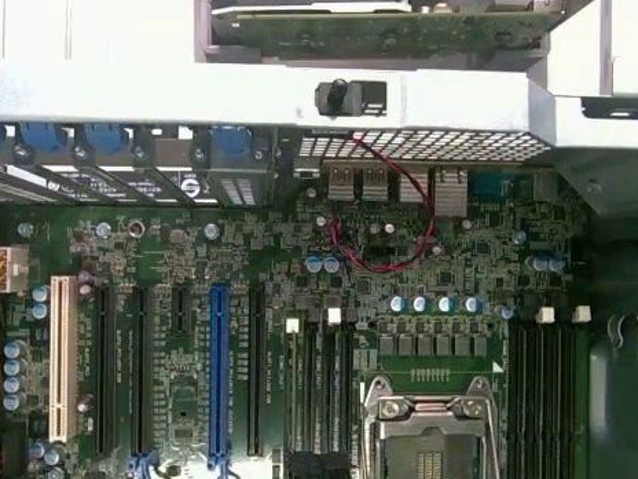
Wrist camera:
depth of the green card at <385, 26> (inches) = 10.0
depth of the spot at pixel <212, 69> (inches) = 5.8
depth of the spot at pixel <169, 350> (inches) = 11.4
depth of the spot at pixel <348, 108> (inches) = 6.0
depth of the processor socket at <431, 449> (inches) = 11.7
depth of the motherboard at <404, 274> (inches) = 12.0
